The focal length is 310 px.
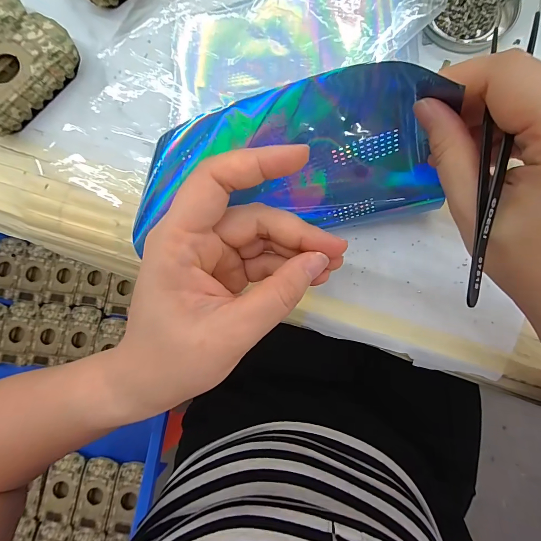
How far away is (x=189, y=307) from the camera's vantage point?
0.463 feet

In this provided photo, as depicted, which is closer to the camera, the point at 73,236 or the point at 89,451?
the point at 73,236

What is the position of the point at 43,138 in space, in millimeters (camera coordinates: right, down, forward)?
(-180, -108, 273)

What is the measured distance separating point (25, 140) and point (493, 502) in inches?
52.10

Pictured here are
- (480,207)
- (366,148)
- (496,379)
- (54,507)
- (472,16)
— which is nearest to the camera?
(480,207)

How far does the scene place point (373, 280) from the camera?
0.226 meters

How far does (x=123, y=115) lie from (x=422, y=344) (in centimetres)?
29.2

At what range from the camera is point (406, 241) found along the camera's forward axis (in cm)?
22.2

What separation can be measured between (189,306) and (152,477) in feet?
1.431

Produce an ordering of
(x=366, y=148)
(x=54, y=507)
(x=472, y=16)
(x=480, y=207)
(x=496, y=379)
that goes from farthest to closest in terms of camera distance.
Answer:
(x=54, y=507) → (x=472, y=16) → (x=496, y=379) → (x=366, y=148) → (x=480, y=207)

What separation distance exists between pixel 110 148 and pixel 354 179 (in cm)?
19.6

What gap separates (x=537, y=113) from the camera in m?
0.099

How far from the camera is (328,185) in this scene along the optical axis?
0.601ft

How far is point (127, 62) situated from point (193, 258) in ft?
0.713

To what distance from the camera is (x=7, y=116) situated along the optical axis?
10.10 inches

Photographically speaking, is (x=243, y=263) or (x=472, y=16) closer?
(x=243, y=263)

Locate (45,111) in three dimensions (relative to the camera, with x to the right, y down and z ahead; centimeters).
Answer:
(-18.1, -13.2, 27.6)

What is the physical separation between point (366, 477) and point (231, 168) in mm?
294

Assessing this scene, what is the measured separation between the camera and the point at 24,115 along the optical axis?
0.872ft

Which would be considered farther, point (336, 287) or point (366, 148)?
point (336, 287)

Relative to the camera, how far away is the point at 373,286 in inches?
8.86

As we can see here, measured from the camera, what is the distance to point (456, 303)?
213mm

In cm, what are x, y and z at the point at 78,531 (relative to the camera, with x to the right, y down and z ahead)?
(-28.0, 38.9, 51.9)
